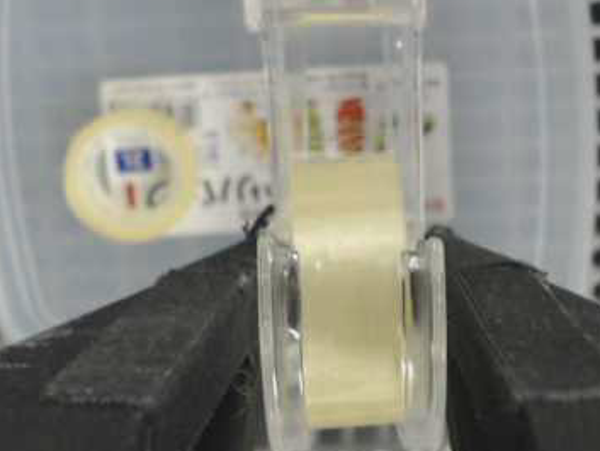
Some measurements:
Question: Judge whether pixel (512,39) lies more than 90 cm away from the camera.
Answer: No

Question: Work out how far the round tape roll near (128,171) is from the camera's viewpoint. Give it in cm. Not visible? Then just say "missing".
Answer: Approximately 36.2 cm

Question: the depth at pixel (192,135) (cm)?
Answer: Approximately 35.9 cm

